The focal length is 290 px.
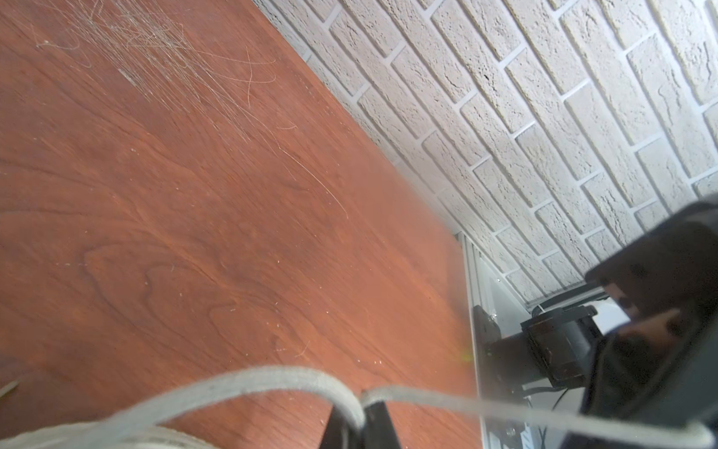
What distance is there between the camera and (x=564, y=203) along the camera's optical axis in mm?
584

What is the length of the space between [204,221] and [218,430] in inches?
5.32

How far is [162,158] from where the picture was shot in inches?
9.19

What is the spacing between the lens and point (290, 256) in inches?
10.68

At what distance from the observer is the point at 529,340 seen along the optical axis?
398 mm

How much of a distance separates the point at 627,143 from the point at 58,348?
74.2cm

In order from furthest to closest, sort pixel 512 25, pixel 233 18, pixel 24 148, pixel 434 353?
pixel 512 25 > pixel 233 18 > pixel 434 353 > pixel 24 148

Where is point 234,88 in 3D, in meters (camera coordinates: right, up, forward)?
(-0.145, 0.148, 0.345)

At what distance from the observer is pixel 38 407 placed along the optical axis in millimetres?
127

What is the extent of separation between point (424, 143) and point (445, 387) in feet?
1.372

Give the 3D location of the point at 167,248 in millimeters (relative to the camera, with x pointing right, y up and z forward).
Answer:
(-130, -15, 199)

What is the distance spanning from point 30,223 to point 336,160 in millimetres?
315

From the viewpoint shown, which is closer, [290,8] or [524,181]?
[290,8]

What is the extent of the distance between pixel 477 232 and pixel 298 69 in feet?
1.569

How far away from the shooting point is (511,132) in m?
0.546

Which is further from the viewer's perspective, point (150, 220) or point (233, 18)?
point (233, 18)

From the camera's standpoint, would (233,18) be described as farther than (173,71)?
Yes

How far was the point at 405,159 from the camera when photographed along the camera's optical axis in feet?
2.020

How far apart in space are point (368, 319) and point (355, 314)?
0.019 meters

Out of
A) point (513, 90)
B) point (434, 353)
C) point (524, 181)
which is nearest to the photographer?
point (434, 353)

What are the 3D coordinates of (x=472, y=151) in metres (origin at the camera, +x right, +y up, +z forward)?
(0.223, 0.134, 0.578)

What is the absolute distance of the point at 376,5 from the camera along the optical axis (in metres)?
0.503

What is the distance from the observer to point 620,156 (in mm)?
523
